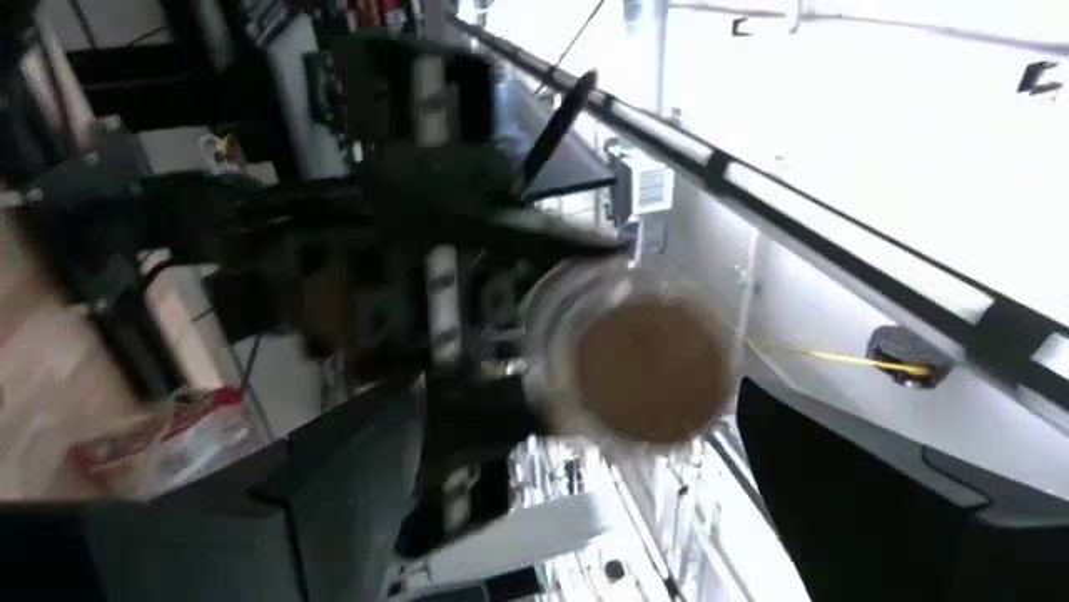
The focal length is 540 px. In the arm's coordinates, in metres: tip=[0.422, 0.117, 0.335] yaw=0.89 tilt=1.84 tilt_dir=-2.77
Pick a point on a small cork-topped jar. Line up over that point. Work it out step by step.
Small cork-topped jar: pixel (628, 373)
Spot straight below the gripper: (587, 394)
Offset right in the image: about 0.001 m
Offset up in the image: about -0.004 m
Image right, in the arm's axes = (cos(yaw), sin(yaw)) = (cos(0.89), sin(0.89)) = (0.629, 0.777)
Image up, in the arm's axes = (-sin(yaw), cos(yaw)) = (-0.777, 0.629)
Move = offset right * image right + offset up * image up = 0.001 * (0.629, 0.777) + (-0.004) * (-0.777, 0.629) = (0.004, -0.002) m
New position = tip + move = (0.422, 0.117) + (0.004, -0.002) = (0.426, 0.115) m
Length of the move = sqrt(0.004^2 + (-0.002)^2) = 0.004 m
Lined up before moving (within 0.02 m)? 0.004 < 0.02, so yes
